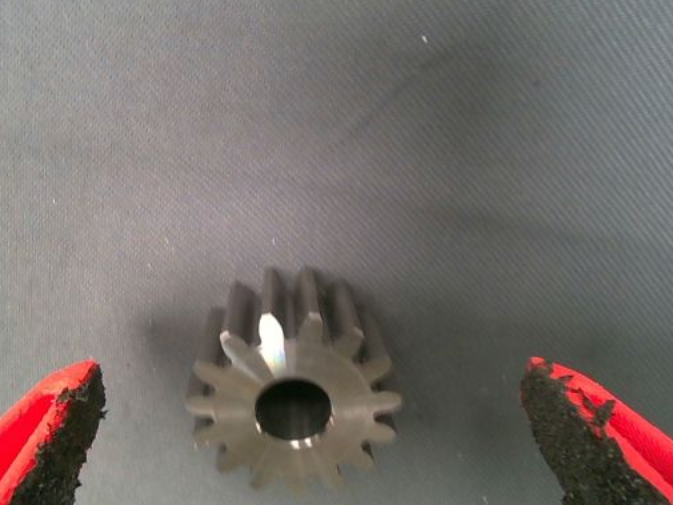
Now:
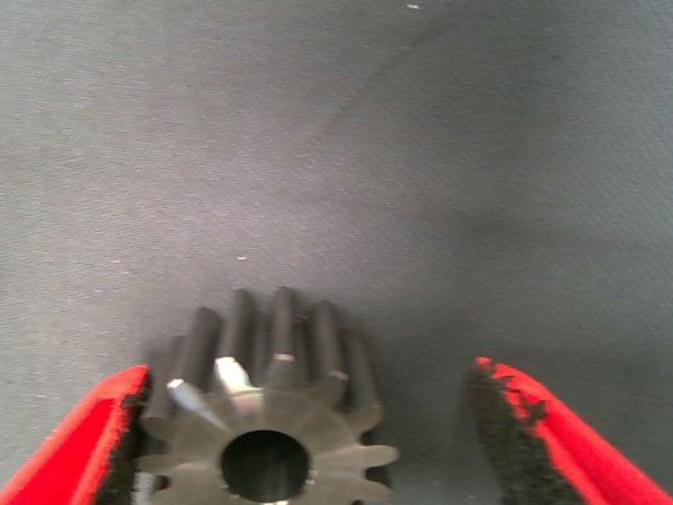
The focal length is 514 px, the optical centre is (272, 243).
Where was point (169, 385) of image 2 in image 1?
[220, 336]
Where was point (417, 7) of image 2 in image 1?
[426, 38]
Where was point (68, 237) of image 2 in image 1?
[126, 218]
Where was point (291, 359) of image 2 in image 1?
[319, 318]
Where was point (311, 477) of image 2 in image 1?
[332, 417]
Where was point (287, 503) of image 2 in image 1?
[310, 440]
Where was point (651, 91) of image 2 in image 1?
[611, 113]
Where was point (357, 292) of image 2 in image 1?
[369, 272]
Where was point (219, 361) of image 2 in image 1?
[260, 317]
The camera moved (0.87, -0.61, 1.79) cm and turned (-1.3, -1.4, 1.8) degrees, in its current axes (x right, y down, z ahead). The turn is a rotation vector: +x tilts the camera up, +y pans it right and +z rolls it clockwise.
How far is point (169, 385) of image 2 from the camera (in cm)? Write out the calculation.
Match in image 1: (220, 336)
Lens distortion: small
Corrected for the turn = (220, 336) rotated by (1.3, 1.4, -1.8) degrees = (236, 325)
Parallax in x = 236 - 169 = 67 px
Pixels from centre = 236 - 272 = -36 px
Depth = (focal length * move right - pixels from centre * move ahead) / parallax = (514 * 0.87 - (-36) * 1.79) / 67 = (447.18 - (-64.44)) / 67 = 511.62 / 67 = 7.6 cm
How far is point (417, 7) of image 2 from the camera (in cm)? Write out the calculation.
Match in image 1: (426, 38)
Lens distortion: small
Corrected for the turn = (426, 38) rotated by (1.3, 1.4, -1.8) degrees = (434, 18)
Parallax in x = 434 - 417 = 17 px
Pixels from centre = 434 - 272 = 162 px
Depth = (focal length * move right - pixels from centre * move ahead) / parallax = (514 * 0.87 - 162 * 1.79) / 17 = (447.18 - 289.98) / 17 = 157.2 / 17 = 9.2 cm
